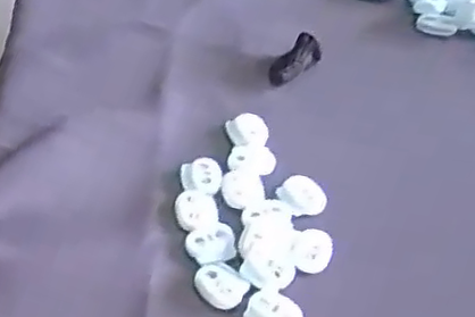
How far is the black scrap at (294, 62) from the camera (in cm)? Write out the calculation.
Edges: (317, 39), (273, 86)
Actual span ≈ 3.5 cm
Span in pixels = √((317 − 273)² + (86 − 39)²) = 64 px
Focal length ≈ 740 px
Depth = focal length × actual span / span in pixels = 740 × 3.5 / 64 = 40.5 cm
